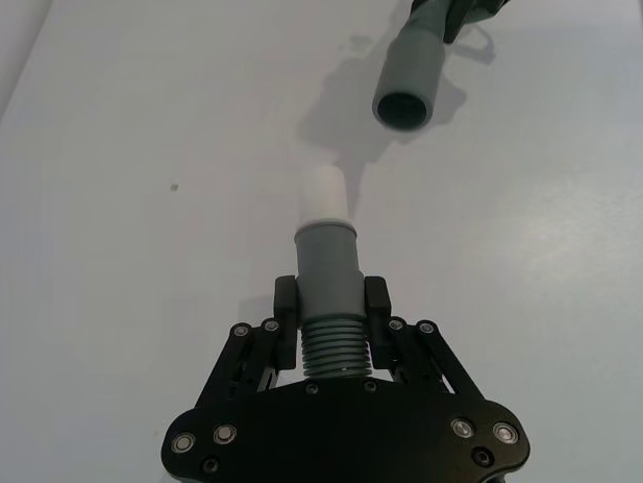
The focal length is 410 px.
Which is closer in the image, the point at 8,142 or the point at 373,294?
the point at 373,294

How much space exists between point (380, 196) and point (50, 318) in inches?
7.61

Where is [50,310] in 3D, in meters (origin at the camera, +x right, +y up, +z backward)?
(-0.147, -0.037, -0.220)

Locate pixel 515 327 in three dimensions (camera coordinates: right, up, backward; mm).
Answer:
(98, -43, -206)

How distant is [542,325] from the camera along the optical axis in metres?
0.206

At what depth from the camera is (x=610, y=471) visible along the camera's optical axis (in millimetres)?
180

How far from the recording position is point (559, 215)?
0.749ft

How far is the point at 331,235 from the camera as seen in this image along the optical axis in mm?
151

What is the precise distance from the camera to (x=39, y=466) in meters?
0.189

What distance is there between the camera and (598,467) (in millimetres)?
181

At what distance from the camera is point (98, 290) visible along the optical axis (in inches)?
8.79

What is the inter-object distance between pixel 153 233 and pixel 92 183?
2.25 inches

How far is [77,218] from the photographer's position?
0.797 ft

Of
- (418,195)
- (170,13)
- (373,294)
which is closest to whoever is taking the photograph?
(373,294)

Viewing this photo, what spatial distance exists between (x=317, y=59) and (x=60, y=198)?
0.613 feet

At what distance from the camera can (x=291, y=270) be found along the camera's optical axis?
8.82 inches

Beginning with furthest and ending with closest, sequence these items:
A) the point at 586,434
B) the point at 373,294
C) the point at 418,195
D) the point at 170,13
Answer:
1. the point at 170,13
2. the point at 418,195
3. the point at 586,434
4. the point at 373,294

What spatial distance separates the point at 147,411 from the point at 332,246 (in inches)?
5.04

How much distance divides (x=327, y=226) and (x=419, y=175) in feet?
0.364

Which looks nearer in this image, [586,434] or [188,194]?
[586,434]

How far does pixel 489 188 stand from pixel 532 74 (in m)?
0.090

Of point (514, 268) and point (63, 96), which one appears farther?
point (63, 96)

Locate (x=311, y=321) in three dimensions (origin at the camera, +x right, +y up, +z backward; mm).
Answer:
(-4, -29, -146)
